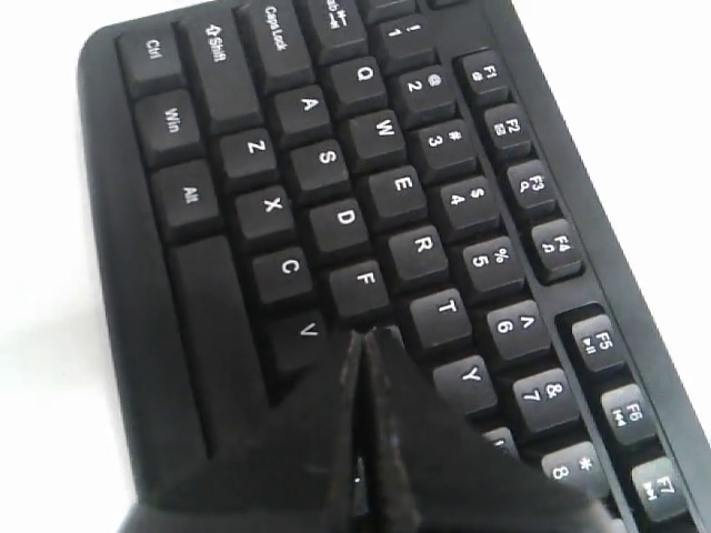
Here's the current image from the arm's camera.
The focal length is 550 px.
Which is the far one, the point at (480, 460) or the point at (242, 127)? Answer: the point at (242, 127)
distance from camera to the point at (519, 227)? I need it in cm. Answer: 16.0 centimetres
For the point at (436, 385) and the point at (173, 74), which is farther from the camera? Answer: the point at (173, 74)
What is the true 3D distance from the point at (242, 127) to the point at (354, 33)? I need it in cm. Answer: 4.7 centimetres
Tell me the distance from the viewpoint to the point at (354, 33). I need it in cm. Answer: 17.3 centimetres
Depth reading at the point at (97, 409)? I need it in cm. Answer: 16.0 centimetres
